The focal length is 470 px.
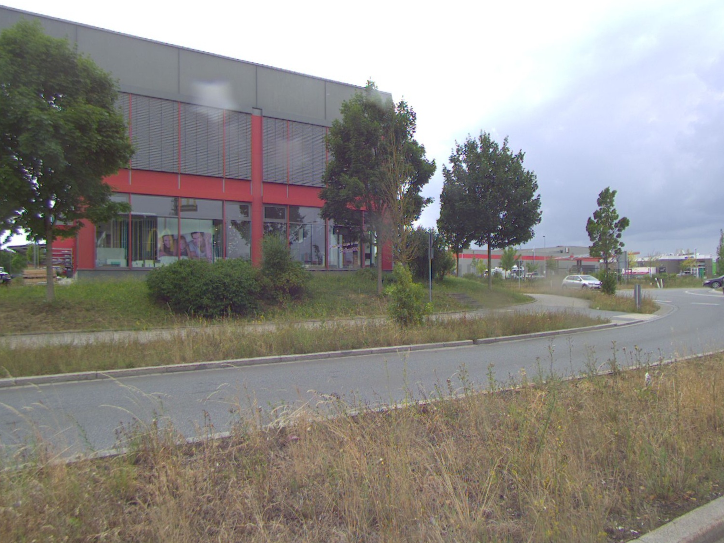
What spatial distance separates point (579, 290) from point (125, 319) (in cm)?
2492

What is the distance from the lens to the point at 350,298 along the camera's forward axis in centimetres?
1950

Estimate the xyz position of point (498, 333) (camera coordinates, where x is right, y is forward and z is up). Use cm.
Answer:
(358, 1272, -158)

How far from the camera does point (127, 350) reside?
8.31 metres

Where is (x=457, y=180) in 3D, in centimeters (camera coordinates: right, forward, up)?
(508, 2567, 467)

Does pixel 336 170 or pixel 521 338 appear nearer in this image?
pixel 521 338

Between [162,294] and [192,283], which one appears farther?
[162,294]

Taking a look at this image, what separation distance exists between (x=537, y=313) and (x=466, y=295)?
27.2 ft

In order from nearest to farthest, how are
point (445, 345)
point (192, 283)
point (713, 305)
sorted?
point (445, 345), point (192, 283), point (713, 305)

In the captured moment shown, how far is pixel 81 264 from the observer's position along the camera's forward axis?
2037cm

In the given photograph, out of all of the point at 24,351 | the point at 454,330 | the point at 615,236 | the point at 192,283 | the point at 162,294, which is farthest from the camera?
the point at 615,236

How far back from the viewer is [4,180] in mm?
11803

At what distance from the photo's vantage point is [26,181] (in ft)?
39.8

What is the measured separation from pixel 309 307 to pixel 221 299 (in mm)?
3409

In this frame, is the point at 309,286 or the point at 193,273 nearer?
the point at 193,273

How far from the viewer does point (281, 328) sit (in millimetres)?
9673

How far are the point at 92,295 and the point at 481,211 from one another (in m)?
17.5

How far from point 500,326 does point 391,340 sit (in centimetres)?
389

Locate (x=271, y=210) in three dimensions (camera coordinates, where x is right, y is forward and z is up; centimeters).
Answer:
(-597, 3090, 388)

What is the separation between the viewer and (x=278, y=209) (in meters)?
30.0

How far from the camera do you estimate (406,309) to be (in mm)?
12656

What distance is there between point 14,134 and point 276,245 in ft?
28.6

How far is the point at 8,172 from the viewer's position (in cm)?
1177
